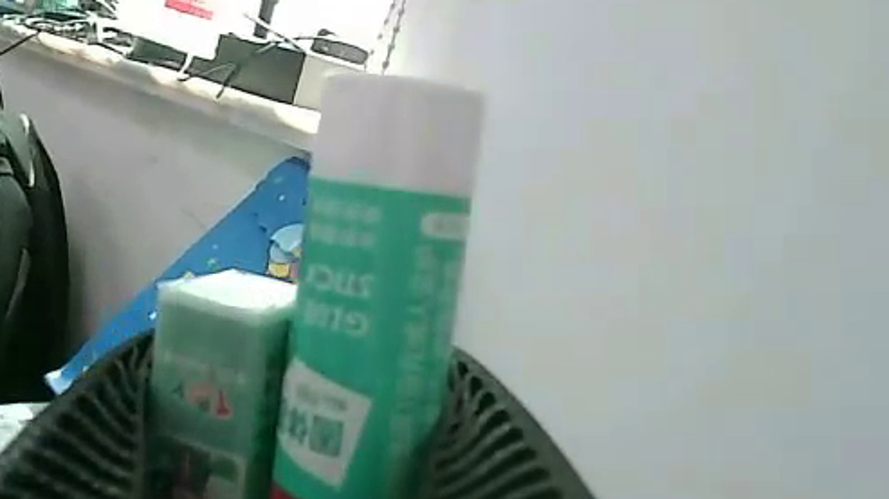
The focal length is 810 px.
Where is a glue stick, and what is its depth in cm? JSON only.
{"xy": [395, 154], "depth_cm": 9.4}
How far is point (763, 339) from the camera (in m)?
0.423
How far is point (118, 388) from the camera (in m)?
0.106
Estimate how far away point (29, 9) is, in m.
1.274
